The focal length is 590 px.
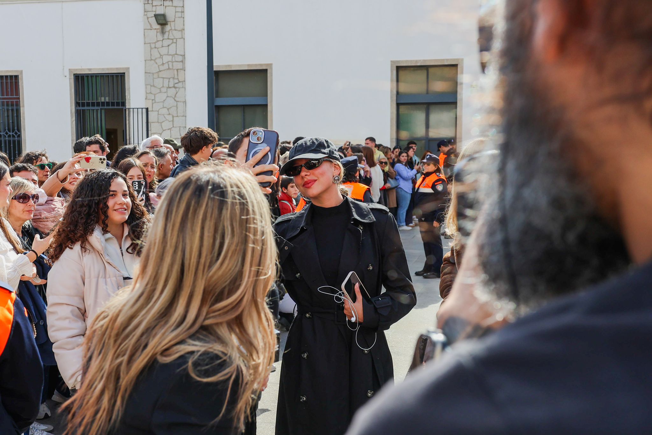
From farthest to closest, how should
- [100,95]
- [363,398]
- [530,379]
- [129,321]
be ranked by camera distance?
1. [100,95]
2. [363,398]
3. [129,321]
4. [530,379]

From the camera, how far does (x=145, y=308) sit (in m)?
1.57

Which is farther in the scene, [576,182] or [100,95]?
[100,95]

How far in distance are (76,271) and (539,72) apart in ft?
9.95

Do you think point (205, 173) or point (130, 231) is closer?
point (205, 173)

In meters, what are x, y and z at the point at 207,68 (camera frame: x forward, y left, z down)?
(14.20, 2.83, -3.57)

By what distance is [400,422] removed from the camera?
46 centimetres

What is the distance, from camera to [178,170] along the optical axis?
4.89m

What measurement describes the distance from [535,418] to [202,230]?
4.31 feet

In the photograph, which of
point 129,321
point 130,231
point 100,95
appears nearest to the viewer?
point 129,321

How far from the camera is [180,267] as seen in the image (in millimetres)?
1608

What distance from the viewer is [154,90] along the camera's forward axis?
51.3ft

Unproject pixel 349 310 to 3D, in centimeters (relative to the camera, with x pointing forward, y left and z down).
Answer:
(285, -11, 45)

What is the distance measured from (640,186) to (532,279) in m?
0.12

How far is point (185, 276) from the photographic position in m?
1.60

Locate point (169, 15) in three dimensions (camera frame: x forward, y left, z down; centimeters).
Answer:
(1550, 409, -528)

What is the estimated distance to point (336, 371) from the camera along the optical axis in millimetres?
2914

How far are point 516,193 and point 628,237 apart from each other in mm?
97

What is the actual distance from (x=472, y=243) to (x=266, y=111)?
1597cm

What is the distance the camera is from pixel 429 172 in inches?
346

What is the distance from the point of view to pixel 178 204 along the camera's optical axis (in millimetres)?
1658

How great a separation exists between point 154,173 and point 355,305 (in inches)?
136

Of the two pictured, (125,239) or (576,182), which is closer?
(576,182)
